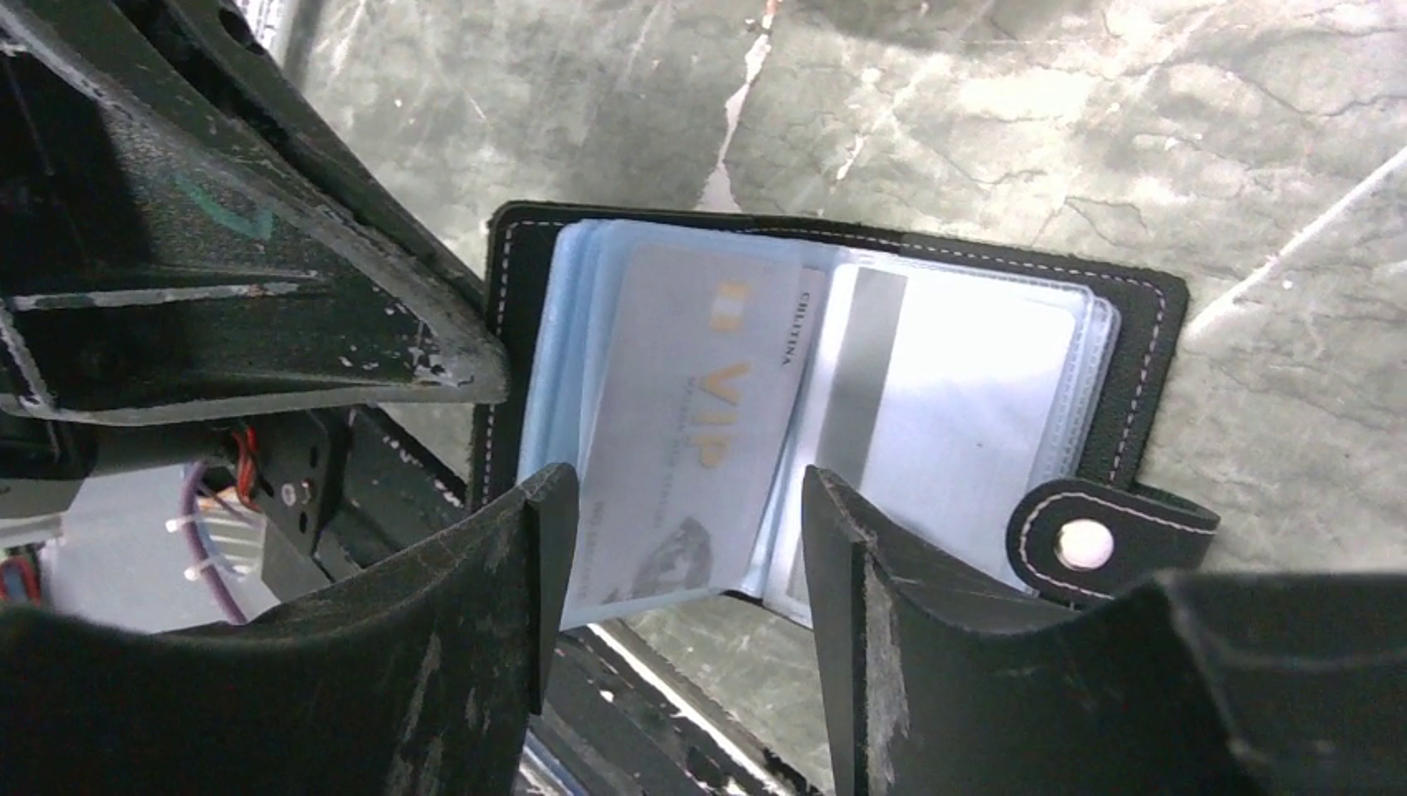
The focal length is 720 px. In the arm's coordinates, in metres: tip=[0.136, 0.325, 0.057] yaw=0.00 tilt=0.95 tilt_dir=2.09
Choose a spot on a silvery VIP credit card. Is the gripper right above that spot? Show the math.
Silvery VIP credit card: pixel (715, 315)
Where the gripper would land: (763, 463)
Gap right in the image: about 0.002 m
Gap up in the image: about 0.034 m
Image right, in the arm's axes = (cos(yaw), sin(yaw)) = (cos(0.00), sin(0.00)) = (1.000, 0.000)
Image up, in the arm's axes = (-sin(yaw), cos(yaw)) = (0.000, 1.000)
Move = gap right * image right + gap up * image up = 0.002 * (1.000, 0.000) + 0.034 * (0.000, 1.000) = (0.002, 0.034) m
New position = tip + move = (0.136, 0.325) + (0.002, 0.034) = (0.138, 0.359) m
Distance to move = sqrt(0.002^2 + 0.034^2) = 0.034 m
Lined up (within 0.02 m)? 0.034 >= 0.02, so no
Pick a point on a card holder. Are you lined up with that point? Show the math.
Card holder: pixel (1160, 529)
Where the gripper would land: (763, 463)
Gap right in the image: about 0.082 m
Gap up in the image: about -0.003 m
Image right, in the arm's axes = (cos(yaw), sin(yaw)) = (cos(0.00), sin(0.00)) = (1.000, 0.000)
Image up, in the arm's axes = (-sin(yaw), cos(yaw)) = (0.000, 1.000)
Move = gap right * image right + gap up * image up = 0.082 * (1.000, 0.000) + (-0.003) * (0.000, 1.000) = (0.082, -0.003) m
New position = tip + move = (0.136, 0.325) + (0.082, -0.003) = (0.218, 0.322) m
Distance to move = sqrt(0.082^2 + (-0.003)^2) = 0.082 m
Lined up (within 0.02 m)? 0.082 >= 0.02, so no
